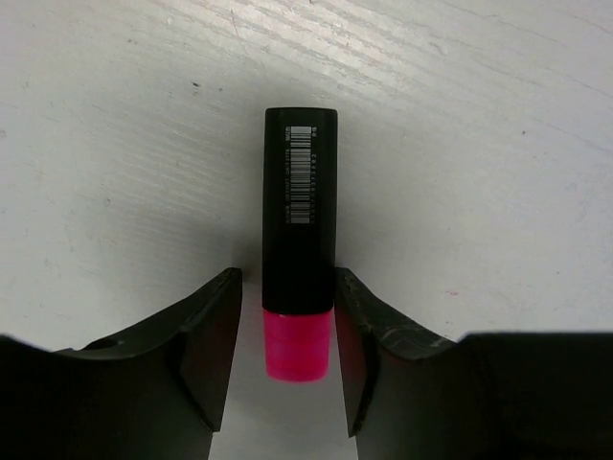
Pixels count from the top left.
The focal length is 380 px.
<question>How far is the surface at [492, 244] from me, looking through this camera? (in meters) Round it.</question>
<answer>0.15 metres</answer>
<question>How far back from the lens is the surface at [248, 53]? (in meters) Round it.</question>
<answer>0.12 metres</answer>
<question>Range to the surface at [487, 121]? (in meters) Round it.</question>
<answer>0.13 metres</answer>
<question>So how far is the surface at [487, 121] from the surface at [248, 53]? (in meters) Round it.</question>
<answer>0.09 metres</answer>
